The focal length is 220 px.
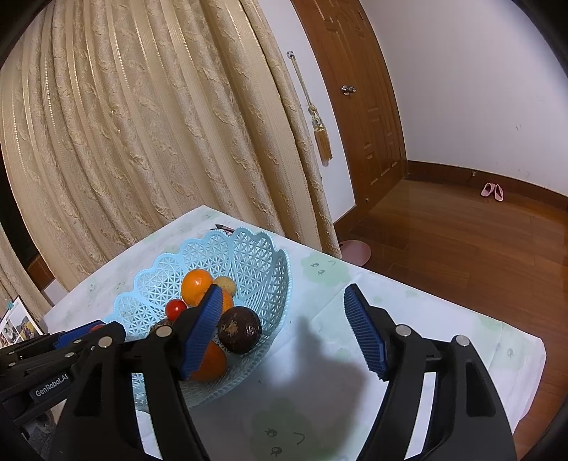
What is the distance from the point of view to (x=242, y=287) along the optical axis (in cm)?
23.1

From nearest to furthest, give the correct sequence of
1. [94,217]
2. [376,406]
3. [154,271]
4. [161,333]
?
[161,333]
[376,406]
[154,271]
[94,217]

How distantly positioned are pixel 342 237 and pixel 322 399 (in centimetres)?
142.7

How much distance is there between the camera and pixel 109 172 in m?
0.575

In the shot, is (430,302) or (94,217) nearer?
(430,302)

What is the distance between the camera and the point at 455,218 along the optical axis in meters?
1.231

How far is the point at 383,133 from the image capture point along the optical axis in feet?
5.139

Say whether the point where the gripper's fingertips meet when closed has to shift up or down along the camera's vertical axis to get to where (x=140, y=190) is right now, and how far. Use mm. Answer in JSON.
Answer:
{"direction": "up", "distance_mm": 181}

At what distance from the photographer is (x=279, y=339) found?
16.8 cm

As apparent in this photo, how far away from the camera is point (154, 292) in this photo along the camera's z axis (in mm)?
233

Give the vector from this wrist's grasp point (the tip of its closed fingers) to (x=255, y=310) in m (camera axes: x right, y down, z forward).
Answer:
(-0.026, 0.038, 0.071)

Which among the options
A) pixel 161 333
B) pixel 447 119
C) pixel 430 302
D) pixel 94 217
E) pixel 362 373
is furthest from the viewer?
pixel 447 119

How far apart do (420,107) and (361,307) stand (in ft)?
7.274

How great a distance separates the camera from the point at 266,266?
0.683ft

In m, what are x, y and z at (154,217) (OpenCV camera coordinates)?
(-0.455, -0.054, 0.687)

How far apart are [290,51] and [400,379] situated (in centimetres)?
131.8

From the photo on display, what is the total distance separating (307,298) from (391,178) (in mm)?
1933

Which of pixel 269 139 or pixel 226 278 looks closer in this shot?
pixel 226 278

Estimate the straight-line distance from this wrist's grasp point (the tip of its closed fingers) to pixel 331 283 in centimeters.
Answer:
8.9

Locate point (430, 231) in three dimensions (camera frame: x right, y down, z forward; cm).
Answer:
(101.9, -0.9, 124.2)

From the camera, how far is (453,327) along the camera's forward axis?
116 millimetres

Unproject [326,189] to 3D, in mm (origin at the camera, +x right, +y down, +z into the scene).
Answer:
(270, -256, 1274)

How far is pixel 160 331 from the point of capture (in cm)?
7.2

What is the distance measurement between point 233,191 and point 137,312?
68.3 centimetres

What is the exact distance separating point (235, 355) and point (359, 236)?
1.433m

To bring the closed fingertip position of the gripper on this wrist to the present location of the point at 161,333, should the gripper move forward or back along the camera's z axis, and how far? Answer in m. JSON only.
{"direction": "back", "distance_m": 0.059}

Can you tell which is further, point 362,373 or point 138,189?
point 138,189
